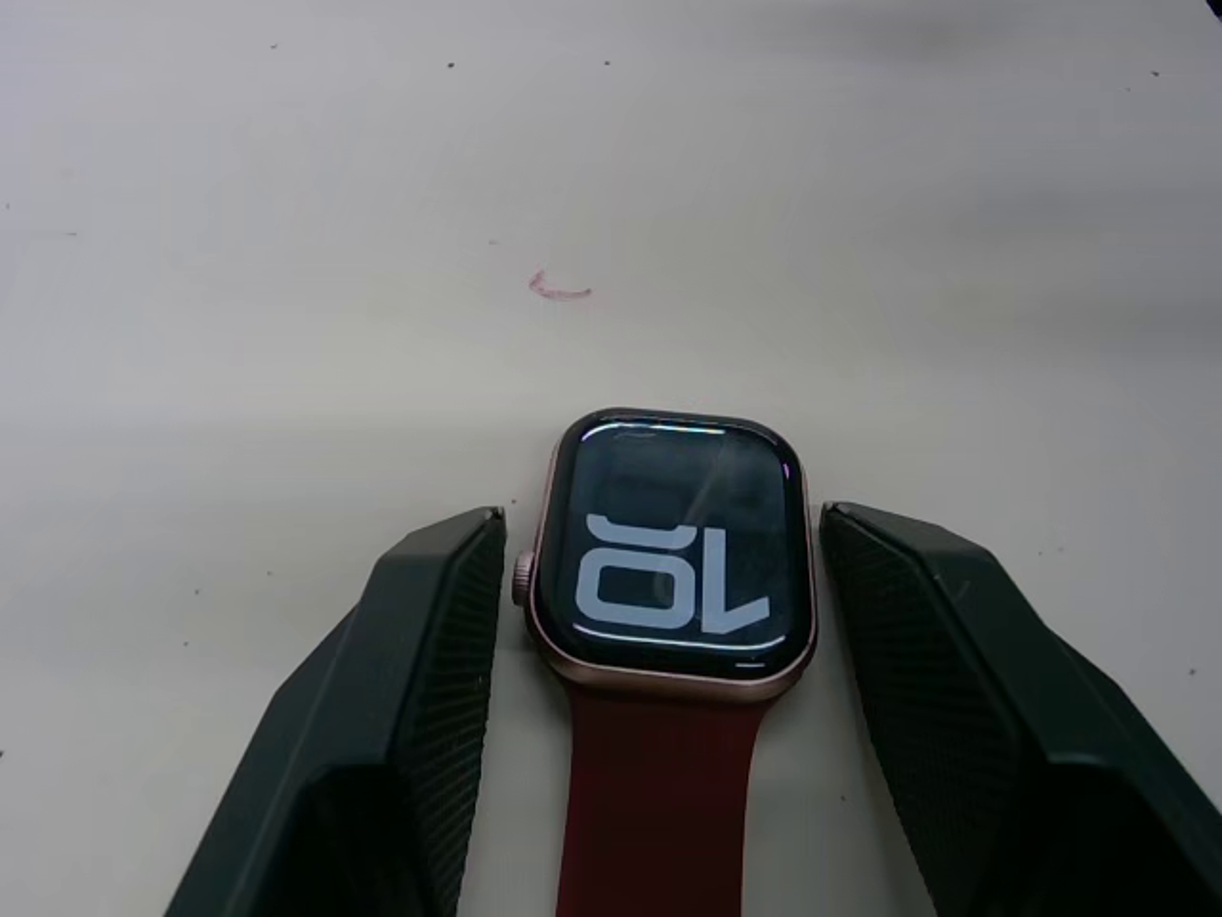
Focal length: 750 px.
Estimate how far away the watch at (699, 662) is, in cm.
8.6
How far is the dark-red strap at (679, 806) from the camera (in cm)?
8.2
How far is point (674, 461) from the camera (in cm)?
10.0
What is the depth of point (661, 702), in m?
0.09
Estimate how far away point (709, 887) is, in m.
0.08
